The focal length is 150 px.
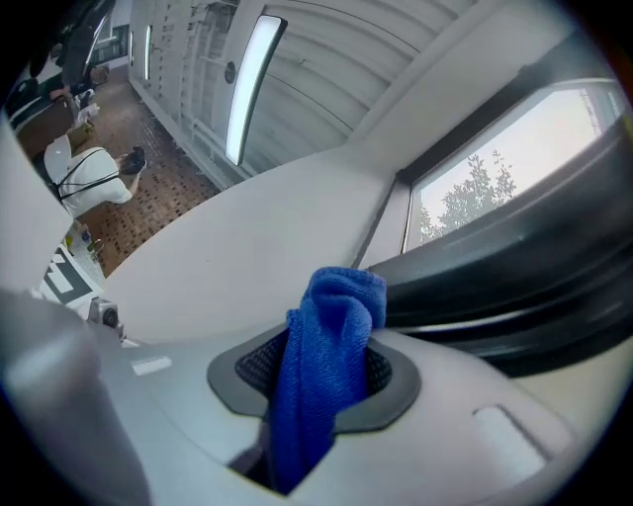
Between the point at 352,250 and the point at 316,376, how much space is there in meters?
0.28

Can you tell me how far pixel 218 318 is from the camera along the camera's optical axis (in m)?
0.16

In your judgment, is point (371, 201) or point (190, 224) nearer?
point (190, 224)

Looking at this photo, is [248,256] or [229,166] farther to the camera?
[229,166]

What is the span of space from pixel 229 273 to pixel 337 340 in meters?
0.18

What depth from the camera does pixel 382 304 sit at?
0.284 feet

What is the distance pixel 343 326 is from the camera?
2.98 inches

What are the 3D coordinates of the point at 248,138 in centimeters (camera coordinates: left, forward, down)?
(78.9, 143.4, -130.8)

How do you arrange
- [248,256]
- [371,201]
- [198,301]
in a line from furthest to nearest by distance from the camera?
[371,201] → [248,256] → [198,301]

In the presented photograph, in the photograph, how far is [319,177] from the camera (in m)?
0.38

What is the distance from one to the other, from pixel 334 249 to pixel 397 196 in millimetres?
391

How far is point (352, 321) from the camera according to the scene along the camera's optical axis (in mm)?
74

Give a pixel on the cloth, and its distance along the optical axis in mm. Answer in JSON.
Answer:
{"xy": [326, 367], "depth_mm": 65}

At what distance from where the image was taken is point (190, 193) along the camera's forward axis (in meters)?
1.45

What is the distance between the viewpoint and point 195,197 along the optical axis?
4.840 feet

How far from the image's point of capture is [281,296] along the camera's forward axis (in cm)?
21.7

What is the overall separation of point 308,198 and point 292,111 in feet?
4.34

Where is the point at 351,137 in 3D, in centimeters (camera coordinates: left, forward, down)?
(-23.3, 82.4, -72.8)
